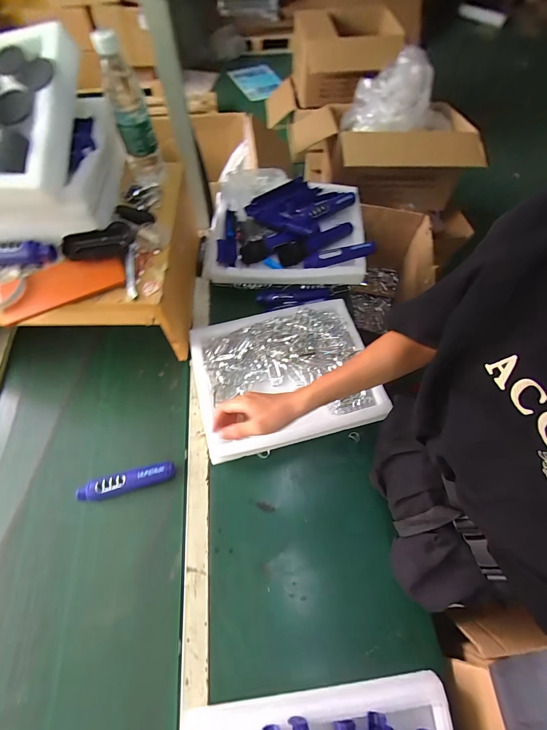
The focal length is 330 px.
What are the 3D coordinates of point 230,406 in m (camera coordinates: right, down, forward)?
(-0.066, 0.064, 0.503)

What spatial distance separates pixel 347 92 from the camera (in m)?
2.034

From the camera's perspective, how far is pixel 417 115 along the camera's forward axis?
1.351 meters

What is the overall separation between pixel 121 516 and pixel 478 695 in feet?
1.972

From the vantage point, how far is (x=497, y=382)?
1.025 feet

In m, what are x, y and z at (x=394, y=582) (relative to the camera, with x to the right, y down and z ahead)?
(0.199, 0.357, 0.541)

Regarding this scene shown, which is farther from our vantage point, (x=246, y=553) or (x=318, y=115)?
(x=318, y=115)

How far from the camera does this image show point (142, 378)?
2.290 ft

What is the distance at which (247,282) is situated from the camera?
790 mm

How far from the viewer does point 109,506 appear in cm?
59.0

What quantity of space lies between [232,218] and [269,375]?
1.346ft

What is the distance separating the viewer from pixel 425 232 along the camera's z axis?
43.84 inches

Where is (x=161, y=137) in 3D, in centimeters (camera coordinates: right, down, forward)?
(-37.1, -75.5, 108.9)

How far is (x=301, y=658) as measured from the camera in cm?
49.5

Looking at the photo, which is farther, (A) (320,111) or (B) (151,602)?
(A) (320,111)

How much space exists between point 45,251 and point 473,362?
2.155 feet

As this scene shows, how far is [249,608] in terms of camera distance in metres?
0.518

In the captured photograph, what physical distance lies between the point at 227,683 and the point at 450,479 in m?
0.436

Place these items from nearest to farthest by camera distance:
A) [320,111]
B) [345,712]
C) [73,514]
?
1. [345,712]
2. [73,514]
3. [320,111]

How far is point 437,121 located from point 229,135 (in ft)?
3.053

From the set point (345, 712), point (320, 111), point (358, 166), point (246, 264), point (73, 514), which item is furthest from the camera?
point (320, 111)

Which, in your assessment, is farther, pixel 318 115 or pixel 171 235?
pixel 318 115

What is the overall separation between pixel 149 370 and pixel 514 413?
64.5 cm
